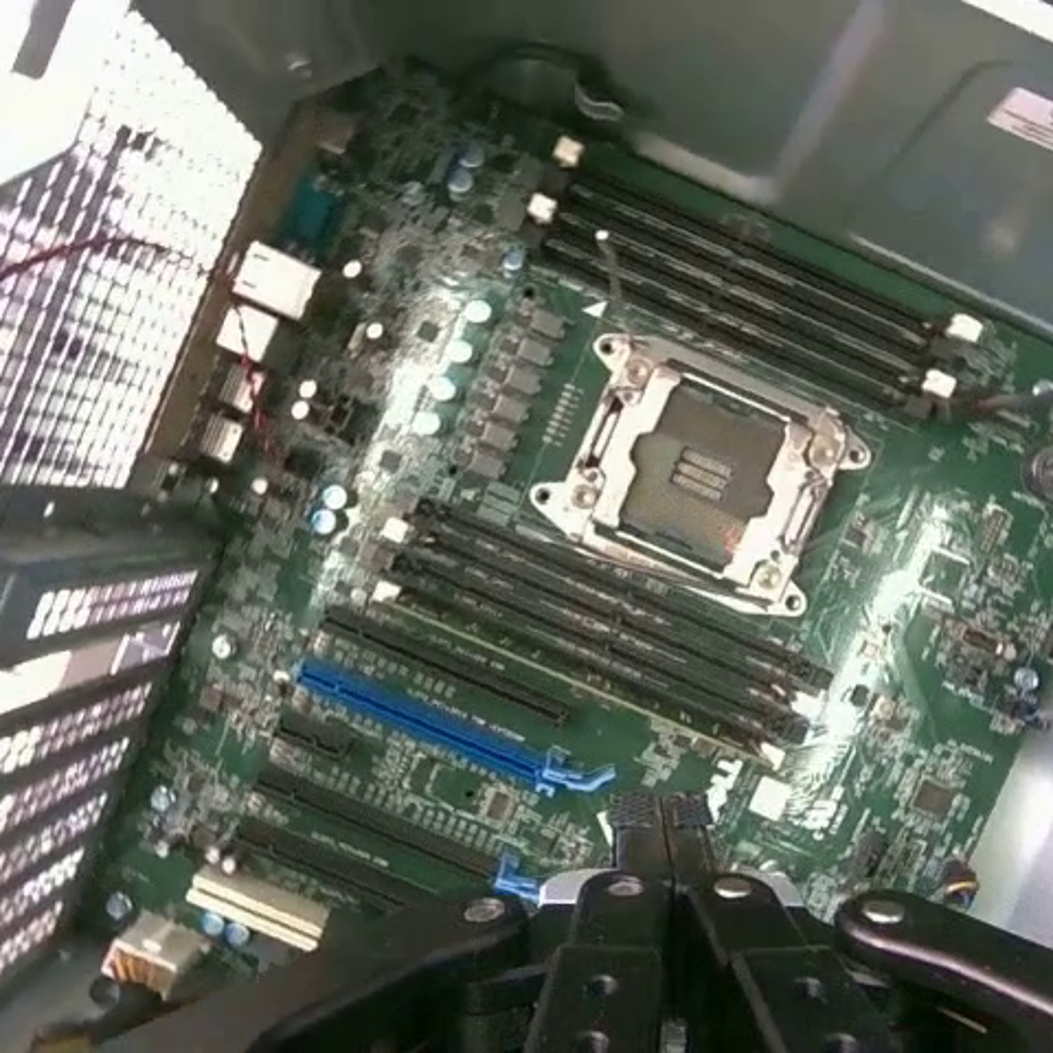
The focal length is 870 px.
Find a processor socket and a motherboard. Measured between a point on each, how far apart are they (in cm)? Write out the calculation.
Processor socket: pixel (700, 481), depth ≈ 29.9 cm
Motherboard: pixel (613, 499), depth ≈ 29.5 cm
Gap across the image ≈ 3.1 cm
Depth gap = 29.9 − 29.5 = 0.4 cm
Total distance = √(gap across the image² + depth gap²) = √(3.1² + 0.4²) = 3.1 cm
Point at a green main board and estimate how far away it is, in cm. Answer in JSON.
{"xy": [933, 547], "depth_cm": 30.2}
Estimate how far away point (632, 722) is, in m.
0.303
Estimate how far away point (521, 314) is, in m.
0.296
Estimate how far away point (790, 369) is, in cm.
29.7
